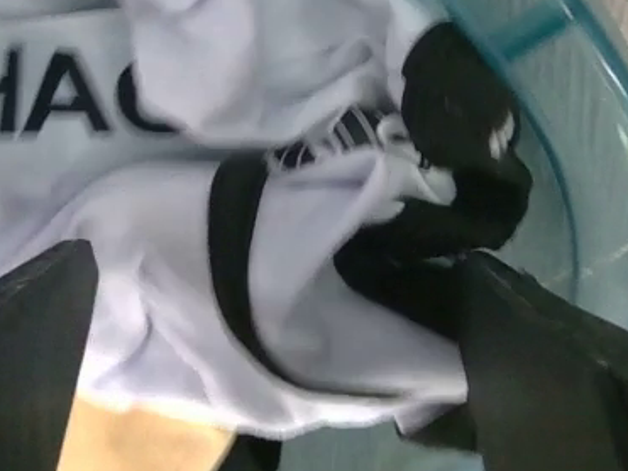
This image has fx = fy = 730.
The depth at the spot at pixel (x=603, y=365) is 9 cm.
The depth at the spot at pixel (x=547, y=275) is 14 cm.
The depth at the spot at pixel (x=159, y=143) is 14 cm.
The depth at the spot at pixel (x=307, y=226) is 13 cm.
The depth at the spot at pixel (x=85, y=468) is 19 cm.
The depth at the spot at pixel (x=596, y=239) is 13 cm.
